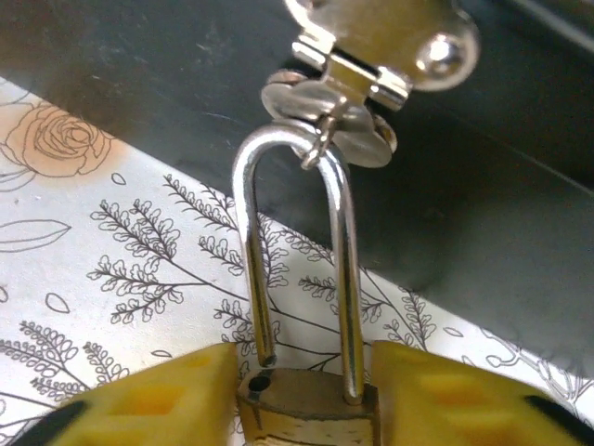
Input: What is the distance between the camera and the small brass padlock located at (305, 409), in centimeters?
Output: I'd say 7.7 centimeters.
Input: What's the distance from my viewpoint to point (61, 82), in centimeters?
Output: It's about 9.7 centimeters away.
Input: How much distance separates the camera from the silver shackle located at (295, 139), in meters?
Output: Estimated at 0.066 meters.
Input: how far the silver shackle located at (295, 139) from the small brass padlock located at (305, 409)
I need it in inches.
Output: It's about 2.2 inches.
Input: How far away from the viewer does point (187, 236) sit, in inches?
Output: Looks like 4.1 inches.
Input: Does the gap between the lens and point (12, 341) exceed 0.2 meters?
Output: No
